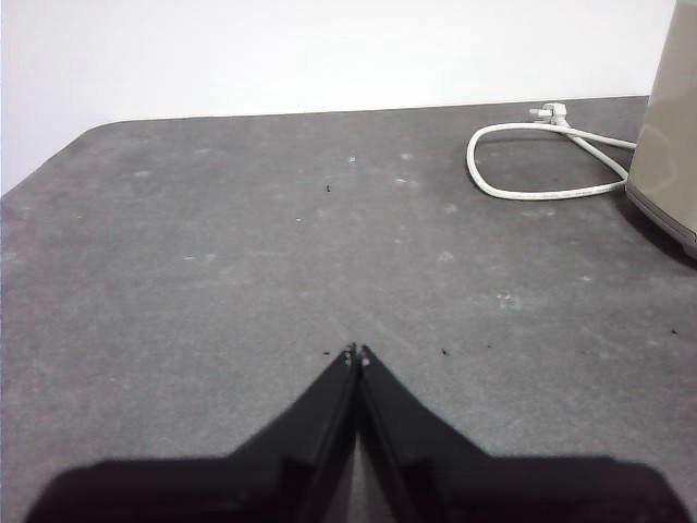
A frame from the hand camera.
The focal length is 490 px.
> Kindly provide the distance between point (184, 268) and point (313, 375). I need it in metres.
~0.164 metres
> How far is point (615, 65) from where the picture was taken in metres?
~0.753 metres
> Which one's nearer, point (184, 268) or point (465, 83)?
point (184, 268)
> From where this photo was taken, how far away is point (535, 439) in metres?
~0.251 metres
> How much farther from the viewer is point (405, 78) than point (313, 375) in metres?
~0.448 metres
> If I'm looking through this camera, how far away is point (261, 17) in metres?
~0.681 metres
